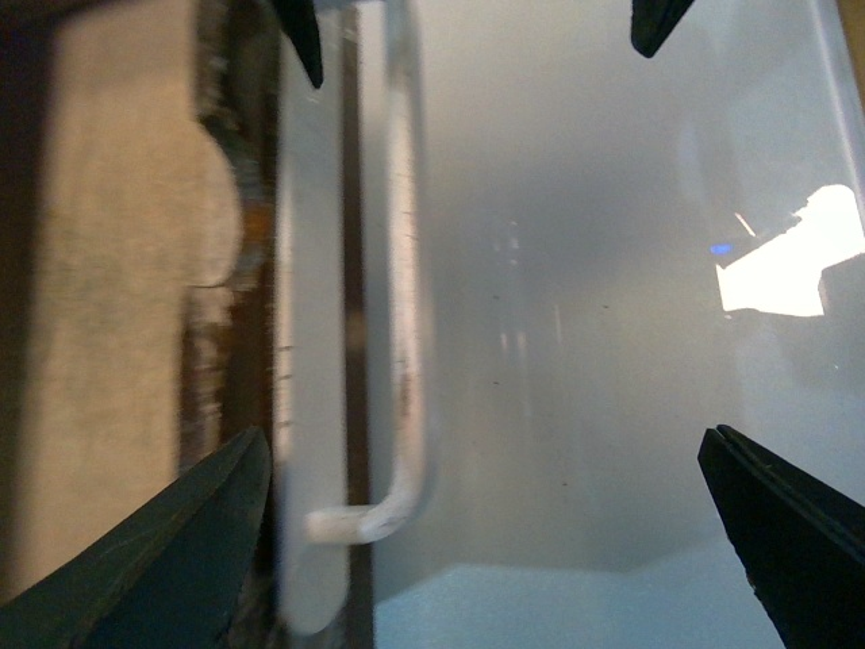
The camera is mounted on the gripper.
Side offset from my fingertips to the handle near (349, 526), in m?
0.028 m left
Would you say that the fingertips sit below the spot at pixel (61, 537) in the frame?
No
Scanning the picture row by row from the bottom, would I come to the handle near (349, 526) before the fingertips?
Yes
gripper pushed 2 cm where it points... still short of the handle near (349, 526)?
No
